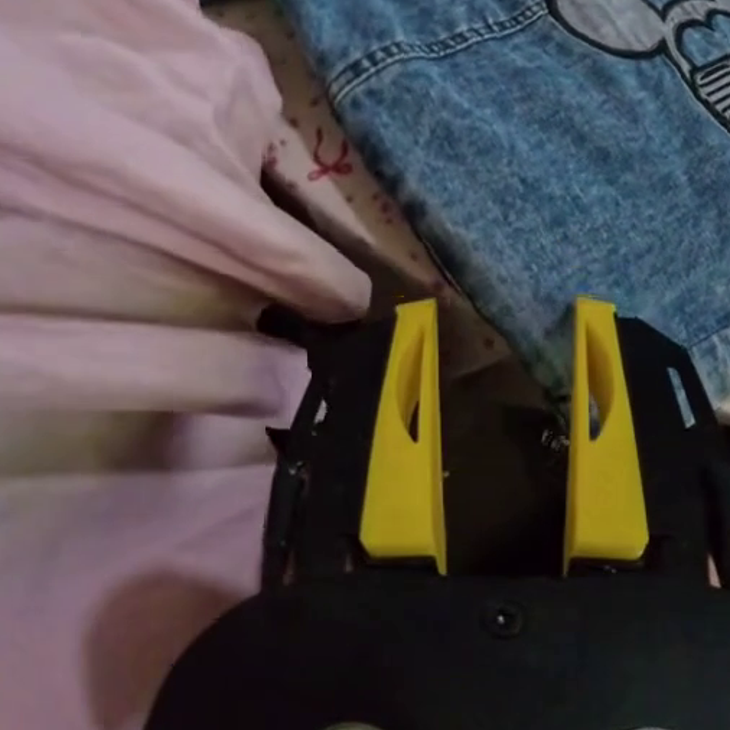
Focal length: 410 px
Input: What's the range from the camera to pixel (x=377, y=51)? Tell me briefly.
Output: The camera sees pixel (x=377, y=51) at a depth of 17.6 cm.
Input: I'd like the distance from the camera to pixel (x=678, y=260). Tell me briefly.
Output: From the lens, pixel (x=678, y=260) is about 17.9 cm away.
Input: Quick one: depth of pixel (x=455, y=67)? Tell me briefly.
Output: Pixel (x=455, y=67) lies at roughly 19.0 cm from the camera.
